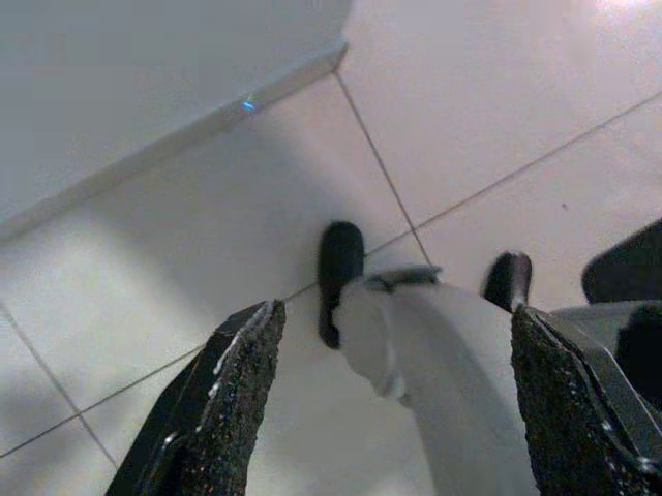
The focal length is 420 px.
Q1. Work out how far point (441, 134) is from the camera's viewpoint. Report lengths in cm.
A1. 66 cm

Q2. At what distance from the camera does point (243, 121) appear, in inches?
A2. 24 in

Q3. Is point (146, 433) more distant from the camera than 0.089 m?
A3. No

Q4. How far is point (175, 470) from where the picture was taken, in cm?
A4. 6 cm

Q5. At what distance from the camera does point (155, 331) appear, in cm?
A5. 61 cm

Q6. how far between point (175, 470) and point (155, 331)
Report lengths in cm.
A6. 60 cm

